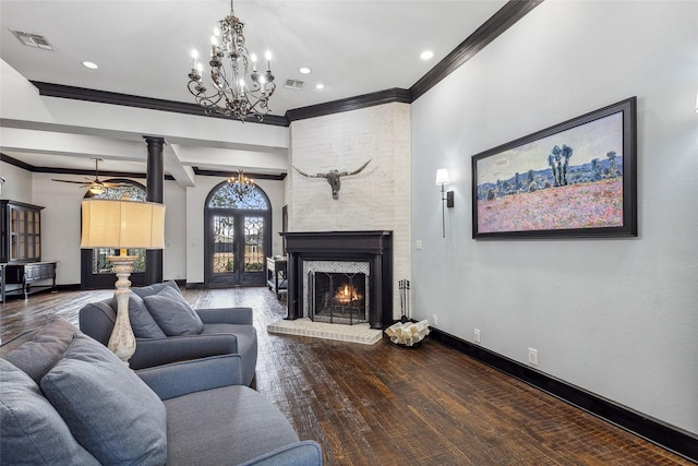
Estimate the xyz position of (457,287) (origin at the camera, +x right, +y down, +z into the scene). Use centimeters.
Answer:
(122, 61, 377)

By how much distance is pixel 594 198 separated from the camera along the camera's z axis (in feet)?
7.61

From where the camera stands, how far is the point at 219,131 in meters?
5.26

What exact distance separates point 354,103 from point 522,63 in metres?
2.44

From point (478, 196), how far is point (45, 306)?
8.15 metres

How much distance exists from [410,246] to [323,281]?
1423 millimetres

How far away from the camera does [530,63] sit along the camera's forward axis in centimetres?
285

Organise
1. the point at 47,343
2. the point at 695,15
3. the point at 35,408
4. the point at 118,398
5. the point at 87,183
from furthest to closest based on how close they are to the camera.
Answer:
the point at 87,183, the point at 695,15, the point at 47,343, the point at 118,398, the point at 35,408

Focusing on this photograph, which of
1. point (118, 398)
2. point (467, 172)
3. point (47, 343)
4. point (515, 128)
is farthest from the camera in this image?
point (467, 172)

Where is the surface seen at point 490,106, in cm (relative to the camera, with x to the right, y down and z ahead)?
(138, -124, 329)

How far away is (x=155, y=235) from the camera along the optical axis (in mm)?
1964

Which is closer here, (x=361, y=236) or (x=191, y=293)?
(x=361, y=236)

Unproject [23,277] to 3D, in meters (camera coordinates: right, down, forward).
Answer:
(-7.02, 0.96, 7.24)

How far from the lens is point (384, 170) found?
4.71 metres

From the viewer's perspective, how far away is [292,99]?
492cm

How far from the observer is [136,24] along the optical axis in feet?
10.5

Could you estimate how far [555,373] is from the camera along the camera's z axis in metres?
2.63

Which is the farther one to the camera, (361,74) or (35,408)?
(361,74)

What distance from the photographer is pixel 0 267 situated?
667 cm

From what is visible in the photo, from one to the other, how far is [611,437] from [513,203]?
1.79 m

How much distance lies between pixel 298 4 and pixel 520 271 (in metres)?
3.05

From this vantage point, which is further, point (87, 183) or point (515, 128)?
point (87, 183)

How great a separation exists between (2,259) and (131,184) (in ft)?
10.0
